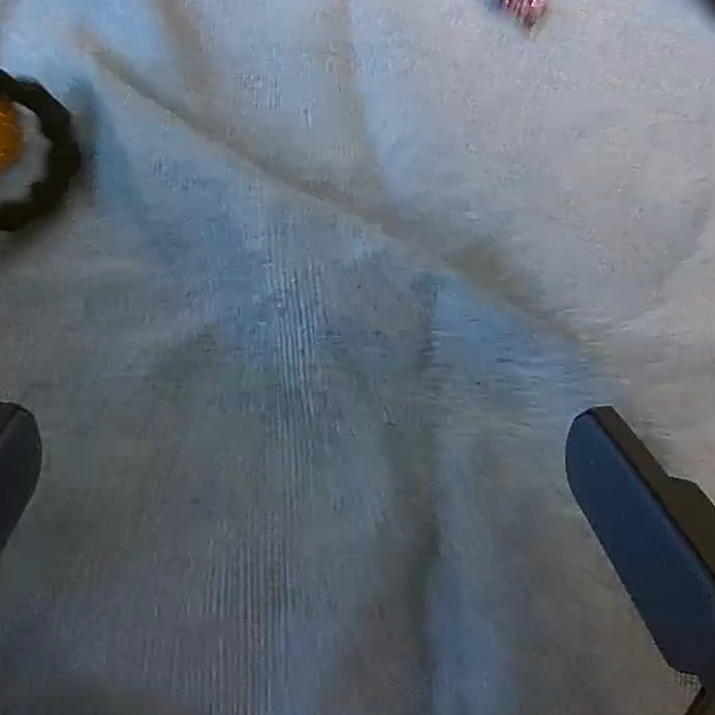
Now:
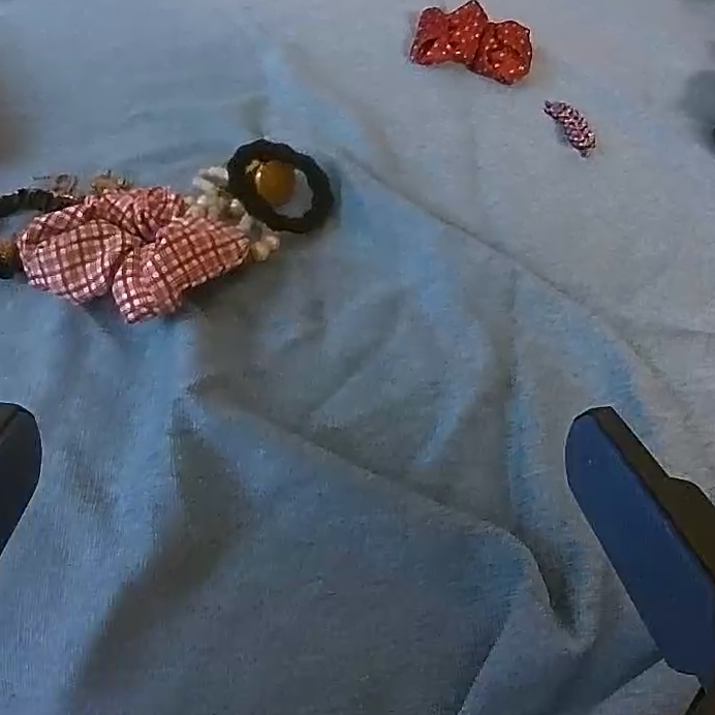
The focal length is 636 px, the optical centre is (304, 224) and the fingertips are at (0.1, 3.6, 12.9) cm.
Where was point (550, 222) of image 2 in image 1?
[491, 149]
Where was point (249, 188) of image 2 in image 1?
out of view
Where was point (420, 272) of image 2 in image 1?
[236, 294]
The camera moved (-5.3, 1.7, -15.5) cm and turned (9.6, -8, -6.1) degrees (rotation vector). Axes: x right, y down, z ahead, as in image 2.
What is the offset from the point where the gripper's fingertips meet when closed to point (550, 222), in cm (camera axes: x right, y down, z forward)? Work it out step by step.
In image 1: (491, 149)
Lens distortion: small
With the camera's turn undone = (491, 149) rotated by (-9.6, 8, 6.1) degrees = (593, 281)
Parallax in y = 281 − 222 = 59 px
Pixels from centre = 281 − 224 = 57 px
Depth = (focal length × move down − pixels from centre × move ahead) / parallax = (636 × 1.7 − 57 × (-15.5)) / 59 = (1081.2 − (-883.5)) / 59 = 1964.7 / 59 = 33.3 cm
Right of the camera ≈ 13.6 cm
Down from the camera ≈ -0.1 cm
Offset = (right, down, depth) − fingertips = (13.6, -0.1, 33.3) − (0.1, 3.6, 12.9) = (13.5, -3.7, 20.4) cm
Would the fingertips close on that exact spot? no
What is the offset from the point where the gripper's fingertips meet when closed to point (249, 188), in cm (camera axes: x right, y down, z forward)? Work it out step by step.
In image 1: out of view, so can't triangulate
Depth ≈ 31.2 cm
Right of the camera = (x − centre x) × depth / focal length = (249 − 304) × 31.2 / 636 = -2.7 cm
Down from the camera = (y − centre y) × depth / focal length = (188 − 224) × 31.2 / 636 = -1.8 cm
Offset = (right, down, depth) − fingertips = (-2.7, -1.8, 31.2) − (0.1, 3.6, 12.9) = (-2.8, -5.4, 18.3) cm
Would the fingertips close on that exact spot? no
